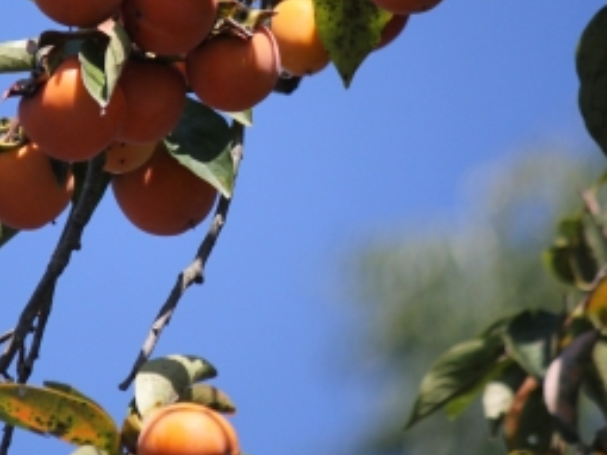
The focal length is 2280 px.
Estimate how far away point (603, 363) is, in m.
1.41
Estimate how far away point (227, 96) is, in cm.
149.0
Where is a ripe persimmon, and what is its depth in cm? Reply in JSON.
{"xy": [186, 451], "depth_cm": 139.1}
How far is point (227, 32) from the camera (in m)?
1.50
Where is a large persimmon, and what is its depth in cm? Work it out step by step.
Position in the image: (70, 115)
Opposite edges: (22, 98), (117, 132)
Size in pixels = √((117 − 22)² + (132 − 98)²) = 101 px
Actual size ≈ 6.3 cm
Depth = focal length × actual size ÷ size in pixels = 2280 × 6.3 ÷ 101 = 142.2 cm
